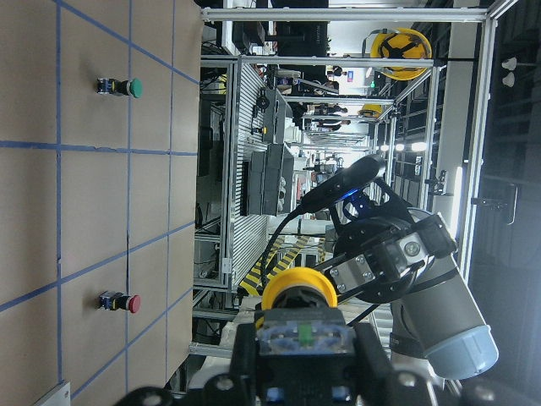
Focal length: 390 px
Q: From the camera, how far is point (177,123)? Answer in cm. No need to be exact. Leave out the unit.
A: 118
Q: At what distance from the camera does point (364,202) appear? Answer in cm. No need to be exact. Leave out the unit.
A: 37
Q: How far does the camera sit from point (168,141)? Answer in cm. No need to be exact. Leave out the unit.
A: 113
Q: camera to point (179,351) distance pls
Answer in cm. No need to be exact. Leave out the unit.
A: 134
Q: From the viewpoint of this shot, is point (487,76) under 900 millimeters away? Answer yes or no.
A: No
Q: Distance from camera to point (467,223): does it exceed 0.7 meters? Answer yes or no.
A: Yes
